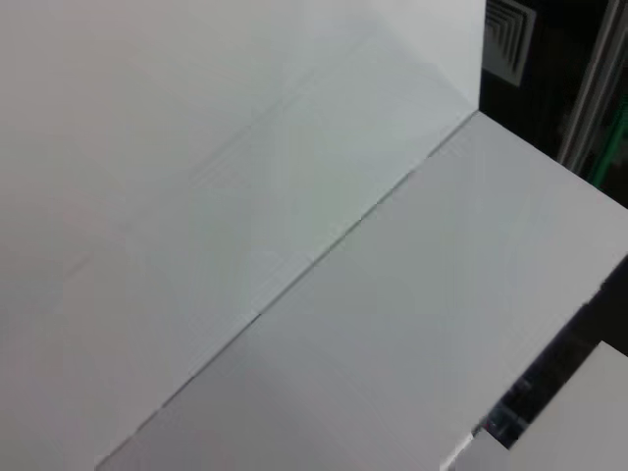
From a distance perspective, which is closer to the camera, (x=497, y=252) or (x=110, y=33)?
(x=110, y=33)

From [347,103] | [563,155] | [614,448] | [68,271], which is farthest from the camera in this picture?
[563,155]

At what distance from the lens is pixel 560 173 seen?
3.732 ft

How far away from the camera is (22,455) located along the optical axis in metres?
0.812

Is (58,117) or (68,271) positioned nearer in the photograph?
(58,117)

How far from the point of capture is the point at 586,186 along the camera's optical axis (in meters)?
1.120

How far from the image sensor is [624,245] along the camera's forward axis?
1062 mm

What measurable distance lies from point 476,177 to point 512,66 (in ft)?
6.630

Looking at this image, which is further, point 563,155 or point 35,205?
point 563,155

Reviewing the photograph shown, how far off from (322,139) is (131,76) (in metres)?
0.359

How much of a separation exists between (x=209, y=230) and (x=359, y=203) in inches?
13.60

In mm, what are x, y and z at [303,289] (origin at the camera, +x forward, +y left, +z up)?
(1050, 7, -91)

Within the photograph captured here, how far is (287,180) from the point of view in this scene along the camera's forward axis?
2.906 feet

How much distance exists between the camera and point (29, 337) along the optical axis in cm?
70.7

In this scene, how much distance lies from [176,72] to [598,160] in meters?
2.581

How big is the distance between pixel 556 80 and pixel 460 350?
86.16 inches

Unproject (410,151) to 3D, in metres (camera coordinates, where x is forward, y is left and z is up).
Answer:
(1.107, -0.191, 0.161)

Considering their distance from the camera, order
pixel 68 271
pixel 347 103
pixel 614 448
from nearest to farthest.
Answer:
pixel 68 271, pixel 347 103, pixel 614 448

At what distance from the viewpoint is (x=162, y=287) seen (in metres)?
0.823

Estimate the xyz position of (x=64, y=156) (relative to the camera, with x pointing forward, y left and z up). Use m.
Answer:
(0.593, 0.239, 0.081)

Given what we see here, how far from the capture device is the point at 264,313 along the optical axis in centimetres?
103.7

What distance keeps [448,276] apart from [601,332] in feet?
8.456

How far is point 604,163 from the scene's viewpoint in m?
2.736
